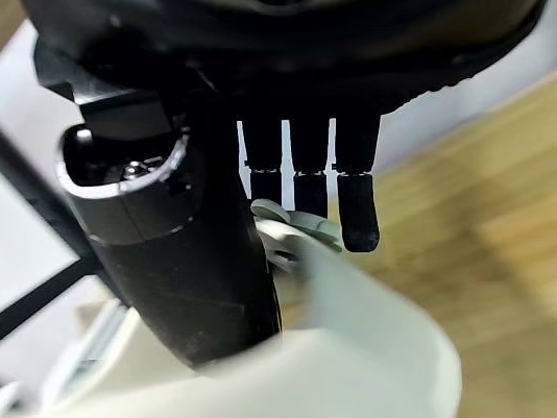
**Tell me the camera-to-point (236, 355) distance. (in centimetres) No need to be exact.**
8 centimeters

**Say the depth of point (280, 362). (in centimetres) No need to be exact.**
8 centimeters

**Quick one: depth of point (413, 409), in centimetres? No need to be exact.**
9 centimeters

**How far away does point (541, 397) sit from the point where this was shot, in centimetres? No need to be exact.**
16 centimeters

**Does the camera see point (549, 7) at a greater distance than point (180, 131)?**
yep

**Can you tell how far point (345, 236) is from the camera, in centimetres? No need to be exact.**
14 centimeters

